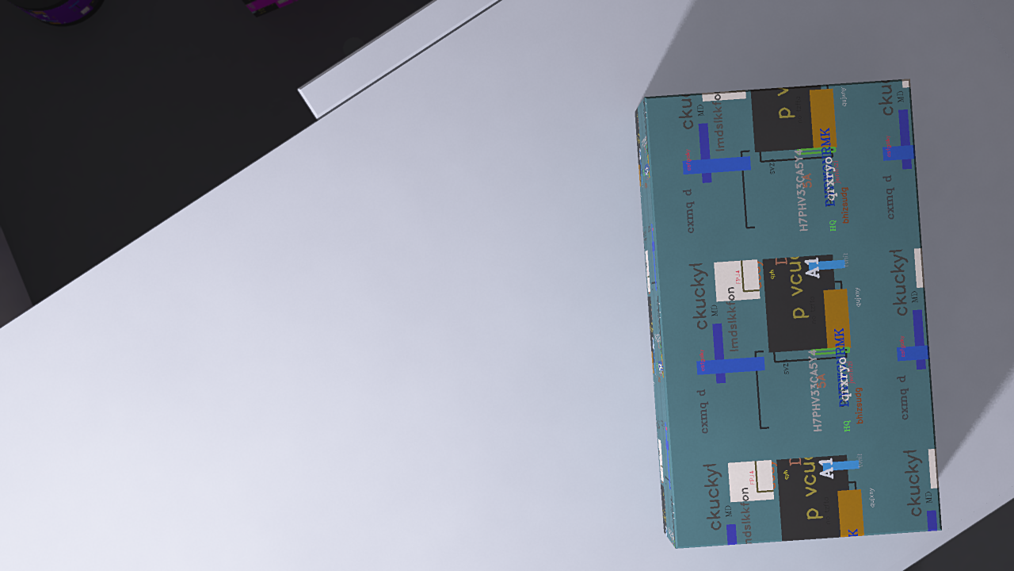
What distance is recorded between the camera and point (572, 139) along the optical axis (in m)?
0.902

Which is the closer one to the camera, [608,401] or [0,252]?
[608,401]

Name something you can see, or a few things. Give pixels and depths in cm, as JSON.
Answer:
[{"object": "box", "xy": [787, 314], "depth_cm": 83.7}]

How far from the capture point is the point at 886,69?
0.903m

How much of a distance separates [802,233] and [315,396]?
203 mm

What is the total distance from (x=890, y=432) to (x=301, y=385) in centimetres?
23.0

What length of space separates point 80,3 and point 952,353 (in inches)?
29.24

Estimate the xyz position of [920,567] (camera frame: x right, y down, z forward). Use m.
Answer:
(0.271, 0.184, 1.506)

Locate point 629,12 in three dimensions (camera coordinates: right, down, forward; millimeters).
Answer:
(48, -107, 903)

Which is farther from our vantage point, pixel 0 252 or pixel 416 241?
pixel 0 252

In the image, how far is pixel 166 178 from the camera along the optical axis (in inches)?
59.39

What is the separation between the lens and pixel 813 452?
0.837 meters

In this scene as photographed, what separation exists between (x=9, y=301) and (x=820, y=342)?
2.414ft

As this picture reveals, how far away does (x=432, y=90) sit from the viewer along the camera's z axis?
2.961 feet

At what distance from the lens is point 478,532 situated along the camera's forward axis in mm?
901

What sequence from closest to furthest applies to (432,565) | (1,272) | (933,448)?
(933,448)
(432,565)
(1,272)

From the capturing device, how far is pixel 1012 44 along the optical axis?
0.902 metres

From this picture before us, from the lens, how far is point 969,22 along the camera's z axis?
2.962 feet
